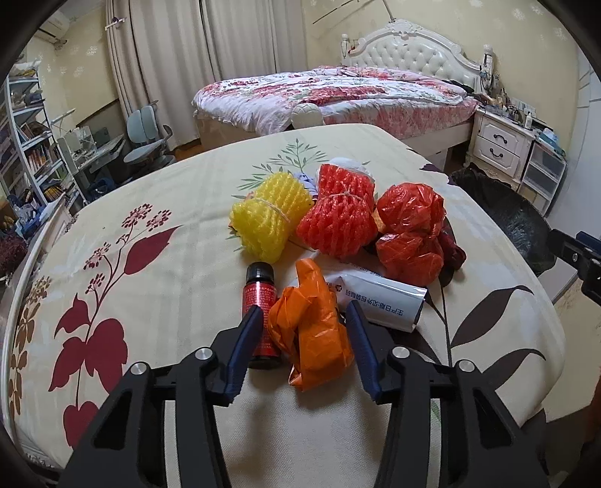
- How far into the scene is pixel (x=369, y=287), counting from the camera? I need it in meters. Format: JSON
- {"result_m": 0.129}
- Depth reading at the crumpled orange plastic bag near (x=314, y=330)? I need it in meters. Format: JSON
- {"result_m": 0.109}
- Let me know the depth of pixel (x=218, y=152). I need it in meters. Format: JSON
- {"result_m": 0.383}
